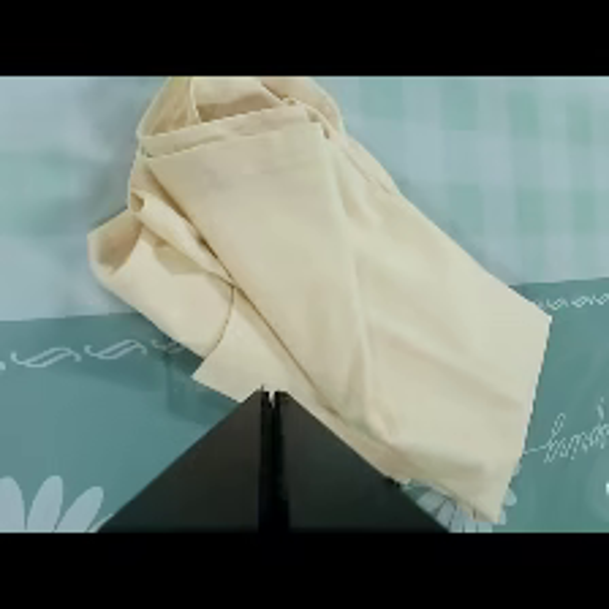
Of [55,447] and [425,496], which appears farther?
[425,496]

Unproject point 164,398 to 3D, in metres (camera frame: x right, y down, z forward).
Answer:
(-0.062, 0.044, 0.341)

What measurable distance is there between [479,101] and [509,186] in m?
0.068

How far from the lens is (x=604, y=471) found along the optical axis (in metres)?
0.561

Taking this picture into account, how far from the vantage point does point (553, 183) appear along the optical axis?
0.534 m

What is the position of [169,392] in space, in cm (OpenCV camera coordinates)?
(-6.0, 4.1, 34.3)

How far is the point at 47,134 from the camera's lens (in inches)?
12.26

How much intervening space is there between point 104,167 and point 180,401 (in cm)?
12.6

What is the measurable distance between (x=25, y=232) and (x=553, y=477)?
0.434m

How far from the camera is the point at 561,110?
541 mm

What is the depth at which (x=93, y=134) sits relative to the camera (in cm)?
32.4

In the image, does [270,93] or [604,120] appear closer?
[270,93]

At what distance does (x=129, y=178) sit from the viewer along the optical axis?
1.092ft

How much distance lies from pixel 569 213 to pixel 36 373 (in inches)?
17.41

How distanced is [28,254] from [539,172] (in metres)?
0.401

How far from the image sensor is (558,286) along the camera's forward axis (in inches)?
20.96

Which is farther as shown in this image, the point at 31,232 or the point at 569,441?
the point at 569,441

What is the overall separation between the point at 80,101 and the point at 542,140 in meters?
0.373

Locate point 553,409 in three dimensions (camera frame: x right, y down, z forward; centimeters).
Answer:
(21.5, 7.5, 52.2)

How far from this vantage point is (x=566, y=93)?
1.788 ft

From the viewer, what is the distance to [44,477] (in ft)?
1.007
